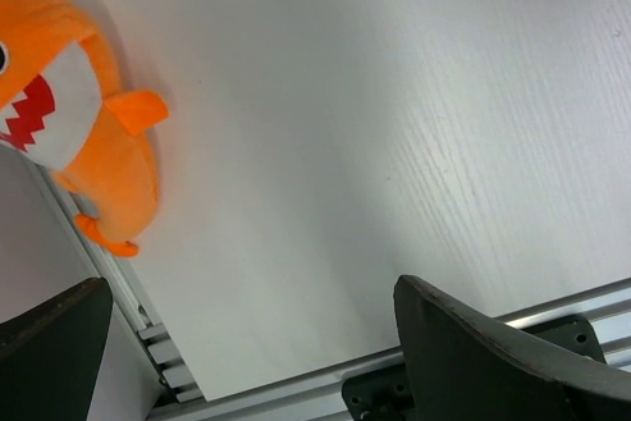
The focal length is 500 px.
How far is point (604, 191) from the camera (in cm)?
34.2
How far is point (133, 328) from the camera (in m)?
0.50
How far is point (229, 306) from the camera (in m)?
0.44
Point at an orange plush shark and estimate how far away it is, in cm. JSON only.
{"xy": [33, 68], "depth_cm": 30.8}
